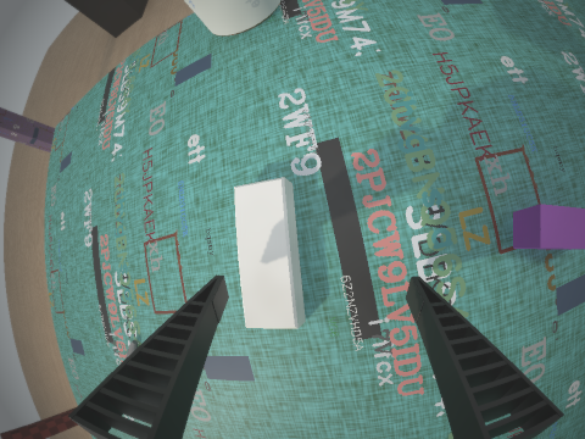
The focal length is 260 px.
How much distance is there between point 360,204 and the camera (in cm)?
14.0

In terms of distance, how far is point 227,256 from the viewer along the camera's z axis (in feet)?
0.533

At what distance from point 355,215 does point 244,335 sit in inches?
3.97

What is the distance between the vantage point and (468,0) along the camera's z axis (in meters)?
0.126

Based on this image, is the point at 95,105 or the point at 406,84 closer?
the point at 406,84

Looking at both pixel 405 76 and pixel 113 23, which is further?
pixel 113 23

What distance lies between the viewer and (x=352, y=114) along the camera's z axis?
147 millimetres

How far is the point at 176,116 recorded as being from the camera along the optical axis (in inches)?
7.58

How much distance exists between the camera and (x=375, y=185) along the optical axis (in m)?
0.139

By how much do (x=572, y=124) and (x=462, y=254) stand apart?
5.24 inches

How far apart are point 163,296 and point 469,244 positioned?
0.677 feet

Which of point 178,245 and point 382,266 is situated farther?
point 178,245

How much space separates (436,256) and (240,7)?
21.9 cm

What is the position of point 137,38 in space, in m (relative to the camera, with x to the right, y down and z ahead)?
(-1.099, -1.234, 1.293)

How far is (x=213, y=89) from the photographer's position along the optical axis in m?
0.183

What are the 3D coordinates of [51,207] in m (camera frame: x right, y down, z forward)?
(-0.345, -0.016, 0.265)

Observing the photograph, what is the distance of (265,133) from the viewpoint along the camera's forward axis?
0.537ft
